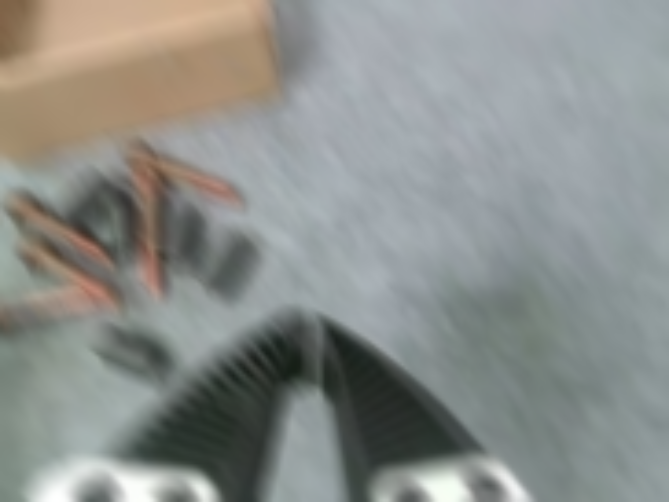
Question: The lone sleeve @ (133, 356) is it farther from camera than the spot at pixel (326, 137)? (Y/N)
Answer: N

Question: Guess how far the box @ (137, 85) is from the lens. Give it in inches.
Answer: 11.0 inches

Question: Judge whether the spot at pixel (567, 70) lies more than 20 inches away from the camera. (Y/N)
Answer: N

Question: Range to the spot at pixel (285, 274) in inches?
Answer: 10.8 inches

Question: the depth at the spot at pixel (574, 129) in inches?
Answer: 11.9 inches

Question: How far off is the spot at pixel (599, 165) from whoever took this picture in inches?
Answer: 11.4 inches

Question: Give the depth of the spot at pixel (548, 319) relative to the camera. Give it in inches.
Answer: 10.1 inches

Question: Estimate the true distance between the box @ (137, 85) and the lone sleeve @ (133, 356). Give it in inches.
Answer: 6.2 inches

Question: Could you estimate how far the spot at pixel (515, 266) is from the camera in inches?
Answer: 10.5 inches

